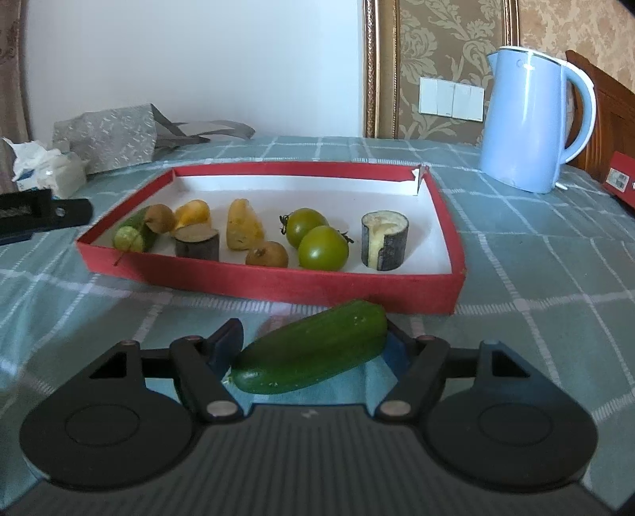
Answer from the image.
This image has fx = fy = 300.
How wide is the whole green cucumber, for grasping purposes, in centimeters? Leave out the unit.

2.9

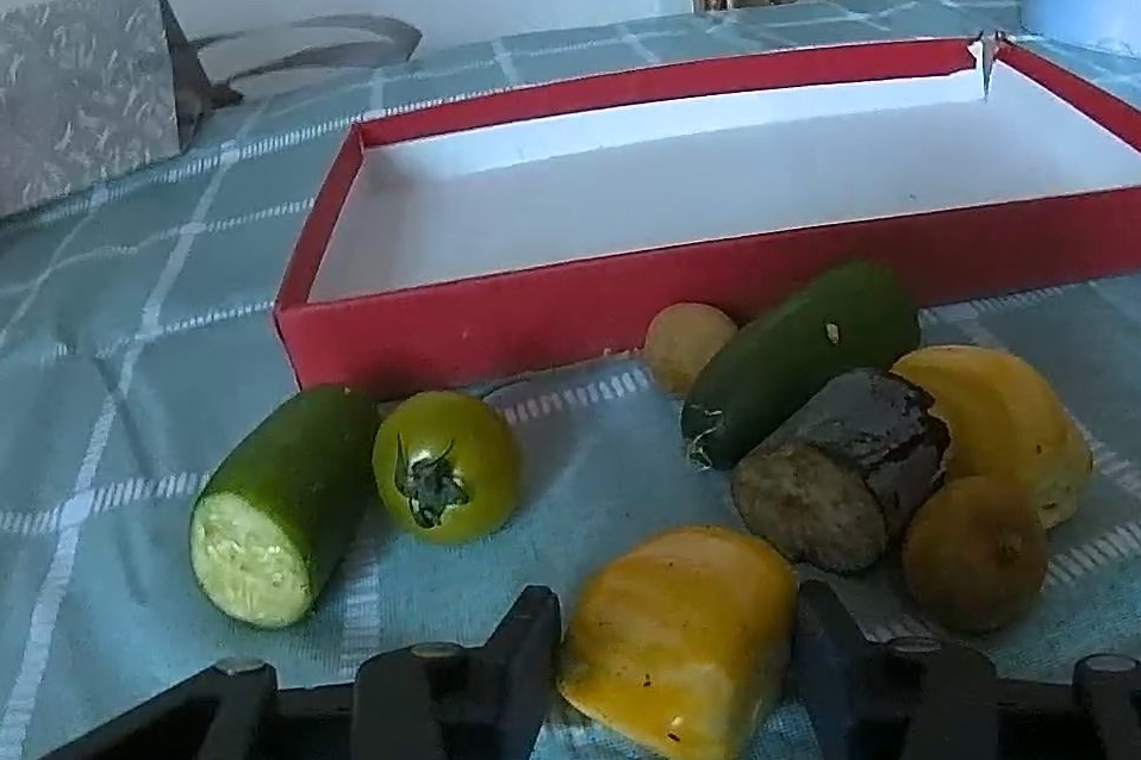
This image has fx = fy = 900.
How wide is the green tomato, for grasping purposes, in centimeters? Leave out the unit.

3.4

